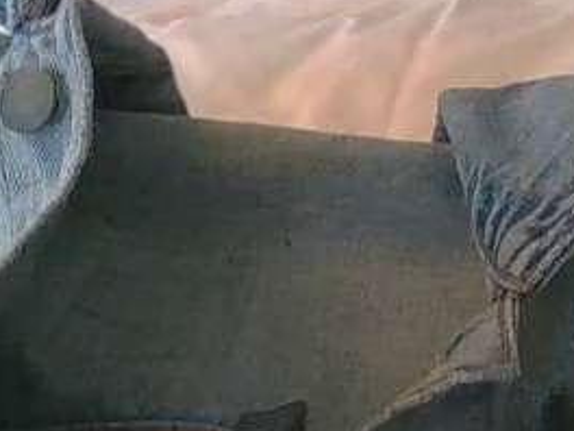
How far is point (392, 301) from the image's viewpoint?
0.28 meters

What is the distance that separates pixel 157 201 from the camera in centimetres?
30.3

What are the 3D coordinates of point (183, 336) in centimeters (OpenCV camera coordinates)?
(-3.2, 3.8, 26.9)

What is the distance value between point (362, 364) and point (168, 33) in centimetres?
39.7

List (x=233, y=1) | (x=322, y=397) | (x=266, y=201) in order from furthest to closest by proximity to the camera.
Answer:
(x=233, y=1)
(x=266, y=201)
(x=322, y=397)

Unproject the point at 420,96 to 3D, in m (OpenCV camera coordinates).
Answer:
(0.074, -0.065, 0.466)

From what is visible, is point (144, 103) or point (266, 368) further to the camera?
point (144, 103)

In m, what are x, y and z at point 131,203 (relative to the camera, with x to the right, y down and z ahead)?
(-0.053, -0.004, 0.303)

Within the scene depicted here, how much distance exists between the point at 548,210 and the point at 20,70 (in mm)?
137

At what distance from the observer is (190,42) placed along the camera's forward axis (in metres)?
0.57

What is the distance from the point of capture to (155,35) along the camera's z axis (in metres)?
0.60

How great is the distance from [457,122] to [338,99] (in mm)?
212

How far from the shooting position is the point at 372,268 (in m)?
0.29

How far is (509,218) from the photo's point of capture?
0.22 meters

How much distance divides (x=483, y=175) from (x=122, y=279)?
0.399 feet

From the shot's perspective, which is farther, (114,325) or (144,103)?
(144,103)

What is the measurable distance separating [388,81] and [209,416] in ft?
0.94

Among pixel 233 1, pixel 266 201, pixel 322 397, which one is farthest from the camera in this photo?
pixel 233 1

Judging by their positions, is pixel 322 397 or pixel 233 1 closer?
pixel 322 397

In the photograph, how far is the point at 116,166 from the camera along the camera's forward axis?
0.31 metres

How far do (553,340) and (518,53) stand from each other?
0.30 metres

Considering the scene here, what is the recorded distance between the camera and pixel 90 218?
29.8 cm

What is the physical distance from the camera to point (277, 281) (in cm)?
28.7
